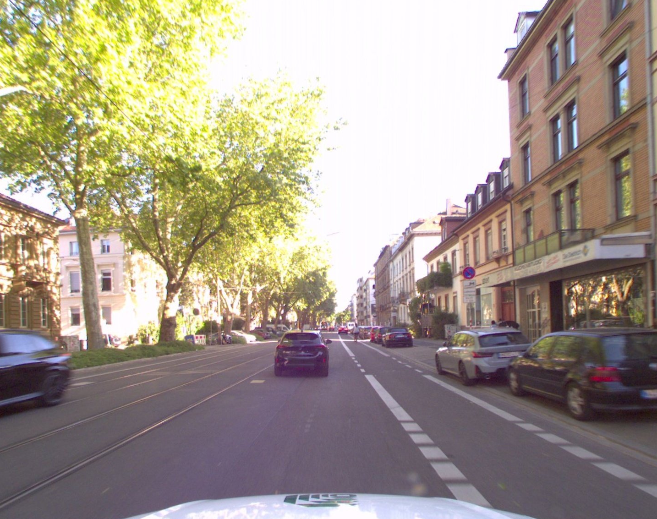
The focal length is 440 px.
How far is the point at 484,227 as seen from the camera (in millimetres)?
29794

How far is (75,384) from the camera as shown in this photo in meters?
9.71

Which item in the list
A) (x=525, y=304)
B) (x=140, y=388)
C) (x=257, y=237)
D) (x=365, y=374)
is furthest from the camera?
(x=257, y=237)

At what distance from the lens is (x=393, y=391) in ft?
33.0

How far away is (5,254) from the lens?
29582 millimetres

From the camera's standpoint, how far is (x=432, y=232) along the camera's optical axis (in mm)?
53426

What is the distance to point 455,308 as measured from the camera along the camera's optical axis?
3671 centimetres

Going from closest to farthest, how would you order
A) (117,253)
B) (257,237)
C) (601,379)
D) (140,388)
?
(601,379), (140,388), (257,237), (117,253)

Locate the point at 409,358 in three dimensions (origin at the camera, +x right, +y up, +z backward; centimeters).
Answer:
(388, -480, -2118)

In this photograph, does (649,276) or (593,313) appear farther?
(593,313)

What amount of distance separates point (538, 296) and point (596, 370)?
1867 centimetres

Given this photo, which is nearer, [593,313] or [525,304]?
[593,313]

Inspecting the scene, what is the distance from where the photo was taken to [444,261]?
40265mm

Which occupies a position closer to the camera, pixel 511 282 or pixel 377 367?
pixel 377 367

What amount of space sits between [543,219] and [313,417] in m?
18.2

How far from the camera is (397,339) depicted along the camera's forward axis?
1172 inches

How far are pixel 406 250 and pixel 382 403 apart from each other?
53.7 meters

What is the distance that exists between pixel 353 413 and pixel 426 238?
1887 inches

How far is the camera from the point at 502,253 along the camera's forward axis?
26.8 m

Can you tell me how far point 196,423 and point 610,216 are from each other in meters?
16.0

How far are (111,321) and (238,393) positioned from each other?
4252cm

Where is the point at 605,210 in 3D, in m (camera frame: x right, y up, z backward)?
(9.95, 1.65, -16.77)

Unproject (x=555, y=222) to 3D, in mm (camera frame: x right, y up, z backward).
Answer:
(10029, 1509, -20569)
